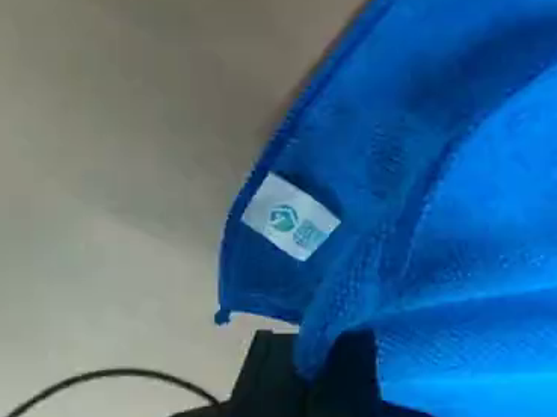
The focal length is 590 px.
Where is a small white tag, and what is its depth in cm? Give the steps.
Position in the image: (281, 212)
Edge pixels: (255, 194), (322, 241)
Span in the image = √((322 - 255)² + (241 - 194)²) = 82 px
Real span ≈ 3.0 cm
Distance = focal length × real span / span in the image = 590 × 3.0 / 82 = 21.6 cm
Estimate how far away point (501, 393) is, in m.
0.247
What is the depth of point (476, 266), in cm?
20.9
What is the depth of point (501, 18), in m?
0.170
